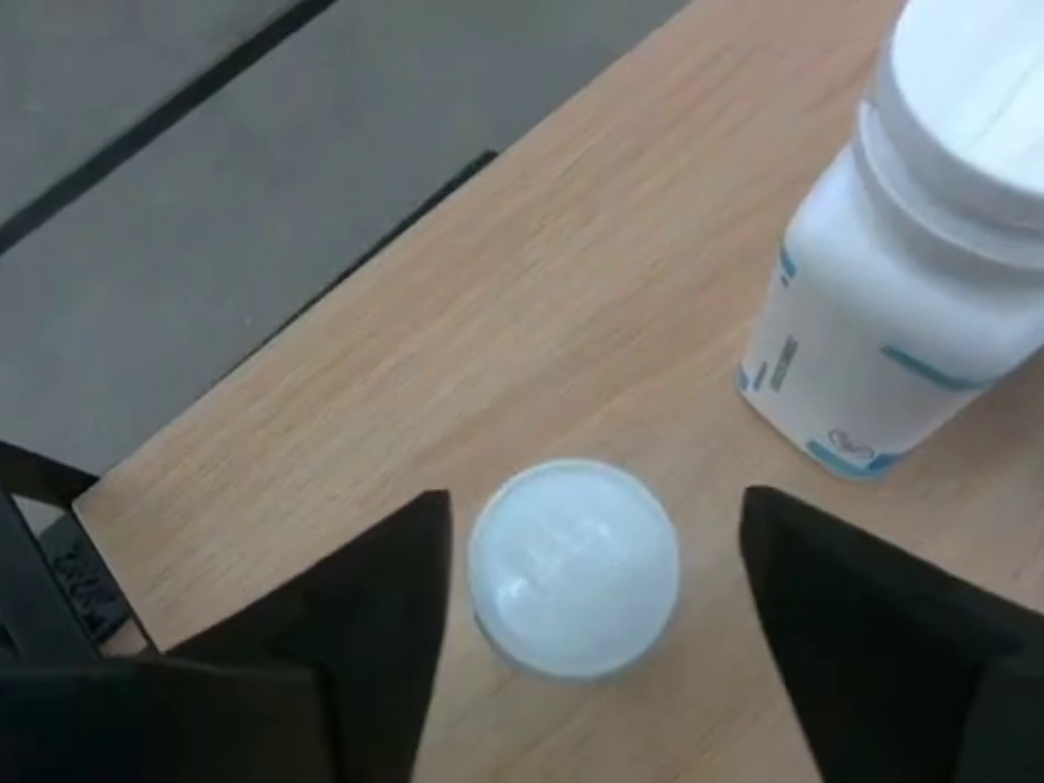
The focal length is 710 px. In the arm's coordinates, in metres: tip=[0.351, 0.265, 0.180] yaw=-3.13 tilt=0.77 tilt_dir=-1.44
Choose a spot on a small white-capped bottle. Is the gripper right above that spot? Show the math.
Small white-capped bottle: pixel (573, 566)
Where the gripper would land: (595, 522)
Offset right in the picture ≈ -0.003 m
Offset up in the picture ≈ -0.011 m
Picture right, in the arm's axes = (cos(yaw), sin(yaw)) = (cos(-3.13), sin(-3.13)) = (-1.000, -0.012)
Picture up, in the arm's axes = (-sin(yaw), cos(yaw)) = (0.012, -1.000)
Move = offset right × picture right + offset up × picture up = -0.003 × (-1.000, -0.012) + (-0.011) × (0.012, -1.000) = (0.003, 0.011) m
Goal = tip + move = (0.351, 0.265) + (0.003, 0.011) = (0.354, 0.276) m
Distance to move = √(0.003² + 0.011²) = 0.011 m
Lined up (within 0.02 m)? 0.011 < 0.02, so yes
